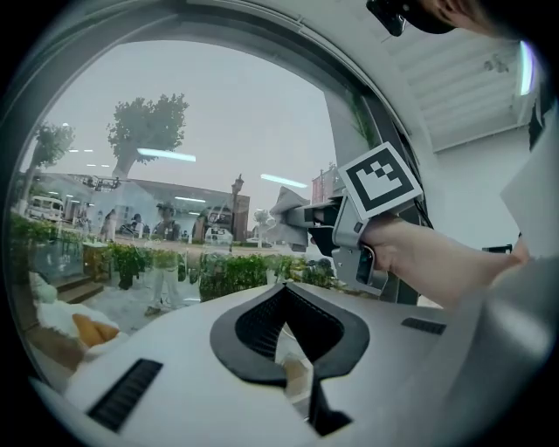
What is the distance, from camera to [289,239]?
21.0 cm

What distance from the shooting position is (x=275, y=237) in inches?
8.36

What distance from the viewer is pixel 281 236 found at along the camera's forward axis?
0.212 m

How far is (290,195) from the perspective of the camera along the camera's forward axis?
0.214m
